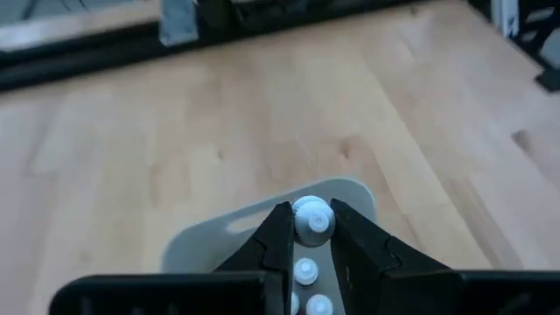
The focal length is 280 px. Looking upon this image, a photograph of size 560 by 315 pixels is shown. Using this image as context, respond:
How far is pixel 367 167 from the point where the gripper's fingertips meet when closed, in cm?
18.2

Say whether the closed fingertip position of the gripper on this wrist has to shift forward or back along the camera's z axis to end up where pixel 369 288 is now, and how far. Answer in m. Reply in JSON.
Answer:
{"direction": "back", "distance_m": 0.044}

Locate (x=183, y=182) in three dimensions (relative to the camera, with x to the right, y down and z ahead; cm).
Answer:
(-9.9, 2.2, 28.5)

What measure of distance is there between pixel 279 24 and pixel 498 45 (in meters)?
0.281

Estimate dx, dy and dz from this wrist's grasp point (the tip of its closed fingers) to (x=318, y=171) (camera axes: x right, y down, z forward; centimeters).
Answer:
(2.5, -0.8, 16.8)

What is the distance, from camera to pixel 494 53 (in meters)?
0.342

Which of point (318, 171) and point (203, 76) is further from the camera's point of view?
point (203, 76)

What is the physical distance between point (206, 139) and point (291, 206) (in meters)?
0.230

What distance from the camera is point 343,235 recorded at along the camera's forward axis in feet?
0.269

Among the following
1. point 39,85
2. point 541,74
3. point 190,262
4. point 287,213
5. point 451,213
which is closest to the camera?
point 287,213

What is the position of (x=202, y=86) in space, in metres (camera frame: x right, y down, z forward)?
(-0.100, -0.094, 0.356)

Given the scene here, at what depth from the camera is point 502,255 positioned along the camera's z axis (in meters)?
0.224

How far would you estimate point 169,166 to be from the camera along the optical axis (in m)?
0.296

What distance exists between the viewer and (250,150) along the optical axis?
0.298 meters

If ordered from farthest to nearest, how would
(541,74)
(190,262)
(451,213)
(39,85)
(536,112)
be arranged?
(39,85) > (541,74) > (536,112) > (451,213) > (190,262)

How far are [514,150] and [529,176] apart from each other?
0.028 m

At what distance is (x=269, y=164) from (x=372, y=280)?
0.744 ft

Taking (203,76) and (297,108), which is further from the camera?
(203,76)

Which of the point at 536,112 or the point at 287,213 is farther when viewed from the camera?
the point at 536,112

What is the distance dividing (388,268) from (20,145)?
429 millimetres

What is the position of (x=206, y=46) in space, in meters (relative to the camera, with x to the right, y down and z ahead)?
(-0.106, -0.159, 0.394)

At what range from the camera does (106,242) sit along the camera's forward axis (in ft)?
0.848

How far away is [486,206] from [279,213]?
23.6 centimetres

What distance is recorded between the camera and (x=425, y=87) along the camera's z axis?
1.056 feet

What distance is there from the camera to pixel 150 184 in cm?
28.7

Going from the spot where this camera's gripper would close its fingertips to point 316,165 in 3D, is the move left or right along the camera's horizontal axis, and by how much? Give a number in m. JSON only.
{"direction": "right", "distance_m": 0.024}

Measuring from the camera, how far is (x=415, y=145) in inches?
11.16
